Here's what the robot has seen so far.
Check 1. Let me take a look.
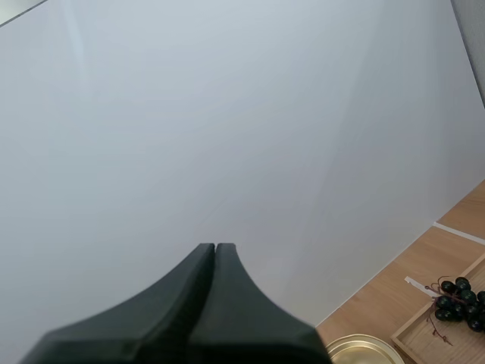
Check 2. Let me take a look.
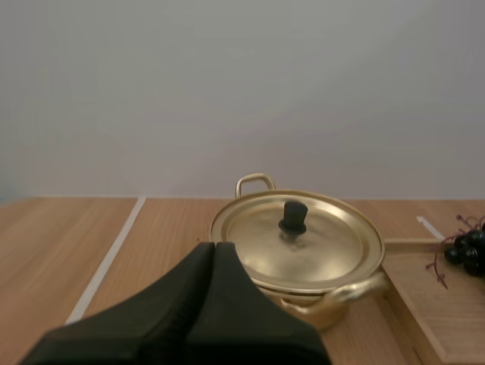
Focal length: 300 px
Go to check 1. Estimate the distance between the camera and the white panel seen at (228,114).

Looking through the camera, the white panel seen at (228,114) is about 19.6 in away.

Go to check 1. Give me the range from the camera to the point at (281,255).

Relative to the camera, the point at (281,255) sits at a depth of 23.5 in.

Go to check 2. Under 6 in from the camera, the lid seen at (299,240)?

No.

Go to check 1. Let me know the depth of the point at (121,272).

The depth of the point at (121,272) is 19.5 in.

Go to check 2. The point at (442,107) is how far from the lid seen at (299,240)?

A string stretched from the lid seen at (299,240) to the point at (442,107) would measure 15.3 in.

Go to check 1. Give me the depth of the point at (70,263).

Along the camera's viewing axis, the point at (70,263) is 18.3 in out.

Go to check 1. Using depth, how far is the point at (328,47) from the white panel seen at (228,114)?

Between the point at (328,47) and the white panel seen at (228,114), the distance is 8.8 in.

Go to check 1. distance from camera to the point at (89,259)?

The camera is separated from the point at (89,259) by 18.7 in.

